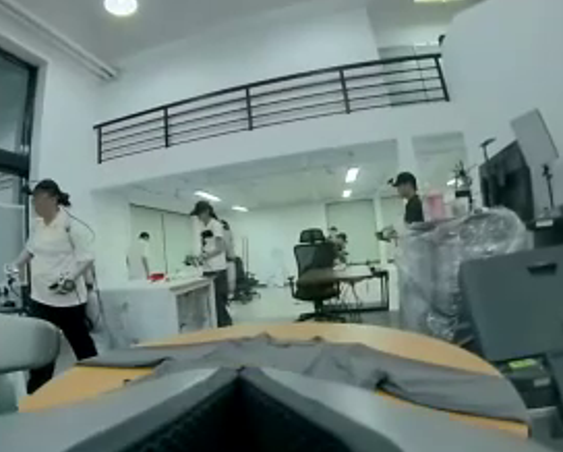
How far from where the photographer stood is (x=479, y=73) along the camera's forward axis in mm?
3191

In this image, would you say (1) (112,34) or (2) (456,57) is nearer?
(2) (456,57)

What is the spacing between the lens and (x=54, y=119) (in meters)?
4.271

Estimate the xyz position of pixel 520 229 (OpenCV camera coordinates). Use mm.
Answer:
(1052, 18, 1228)

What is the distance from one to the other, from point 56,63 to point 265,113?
3847 mm

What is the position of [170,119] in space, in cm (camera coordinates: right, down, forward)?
(-190.8, -187.7, 505.4)

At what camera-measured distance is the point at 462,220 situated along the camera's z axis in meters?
1.275

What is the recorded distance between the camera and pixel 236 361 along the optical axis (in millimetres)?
744

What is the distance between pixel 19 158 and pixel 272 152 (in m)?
4.033

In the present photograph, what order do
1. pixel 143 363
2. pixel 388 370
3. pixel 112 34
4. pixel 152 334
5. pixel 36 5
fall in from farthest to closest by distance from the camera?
1. pixel 112 34
2. pixel 36 5
3. pixel 152 334
4. pixel 143 363
5. pixel 388 370

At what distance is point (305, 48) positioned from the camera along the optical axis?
15.569ft

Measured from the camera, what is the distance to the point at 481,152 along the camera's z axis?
11.590ft

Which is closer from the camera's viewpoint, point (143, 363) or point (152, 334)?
point (143, 363)

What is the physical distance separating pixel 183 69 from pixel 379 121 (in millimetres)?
3536

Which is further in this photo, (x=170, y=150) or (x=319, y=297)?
(x=170, y=150)

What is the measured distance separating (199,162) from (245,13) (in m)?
2.763

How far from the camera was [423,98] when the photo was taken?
14.468 ft

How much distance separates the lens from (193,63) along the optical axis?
508.1cm

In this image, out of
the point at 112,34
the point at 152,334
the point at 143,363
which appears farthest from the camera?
the point at 112,34

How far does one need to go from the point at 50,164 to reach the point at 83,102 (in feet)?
5.086

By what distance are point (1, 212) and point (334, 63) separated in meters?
5.705

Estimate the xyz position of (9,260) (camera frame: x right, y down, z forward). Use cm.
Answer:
(-411.7, 55.5, 370.4)

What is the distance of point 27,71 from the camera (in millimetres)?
4042
